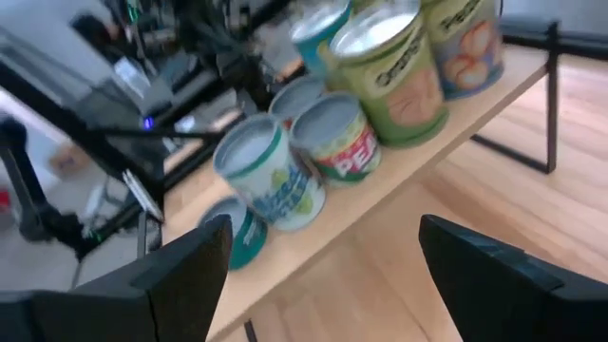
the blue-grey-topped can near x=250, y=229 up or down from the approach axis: Down.
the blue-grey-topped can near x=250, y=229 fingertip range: 17.3 centimetres.
